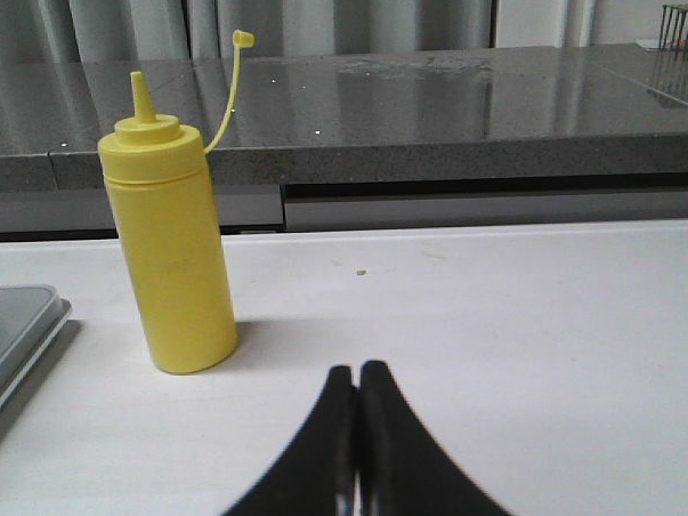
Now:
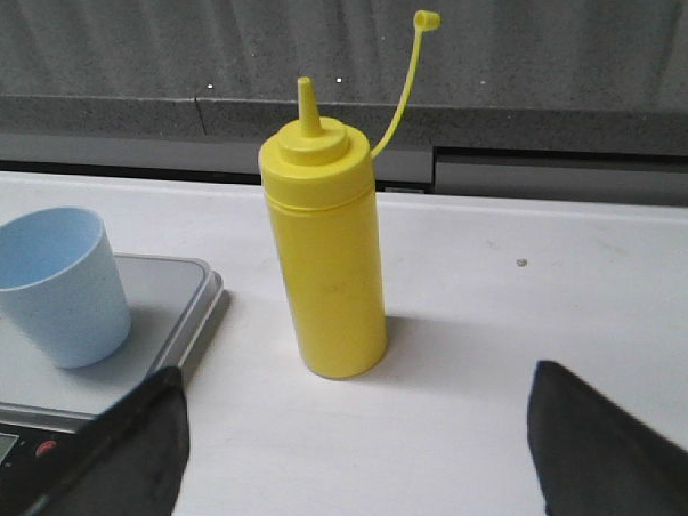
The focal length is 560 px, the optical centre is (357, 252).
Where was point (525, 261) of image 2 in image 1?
[364, 272]
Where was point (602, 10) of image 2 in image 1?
[415, 91]
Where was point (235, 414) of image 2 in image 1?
[80, 415]
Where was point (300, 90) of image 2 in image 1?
[134, 85]
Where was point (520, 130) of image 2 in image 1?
[350, 166]
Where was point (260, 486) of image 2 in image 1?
[104, 468]
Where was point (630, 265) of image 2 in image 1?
[449, 266]
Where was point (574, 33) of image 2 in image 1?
[392, 104]
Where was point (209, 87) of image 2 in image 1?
[63, 145]
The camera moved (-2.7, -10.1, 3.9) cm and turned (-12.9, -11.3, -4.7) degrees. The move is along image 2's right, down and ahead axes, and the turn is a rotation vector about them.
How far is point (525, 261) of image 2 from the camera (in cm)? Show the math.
In image 1: (364, 272)
Lens distortion: small
Without the rotation = (364, 272) rotated by (12.9, 11.3, 4.7) degrees = (481, 149)
Disparity in y = 149 - 261 = -112 px
Pixels from centre = 149 - 252 = -103 px
Depth = (focal length * move down - pixels from centre * move ahead) / disparity = (560 * (-10.1) - (-103) * 3.9) / (-112) = (-5656 - (-401.7)) / (-112) = -5254.3 / (-112) = 46.9 cm
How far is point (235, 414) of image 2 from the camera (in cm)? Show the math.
In image 1: (80, 415)
Lens distortion: small
Without the rotation = (80, 415) rotated by (12.9, 11.3, 4.7) degrees = (208, 261)
Disparity in y = 261 - 414 = -153 px
Pixels from centre = 261 - 252 = 9 px
Depth = (focal length * move down - pixels from centre * move ahead) / disparity = (560 * (-10.1) - 9 * 3.9) / (-153) = (-5656 - 35.1) / (-153) = -5691.1 / (-153) = 37.2 cm
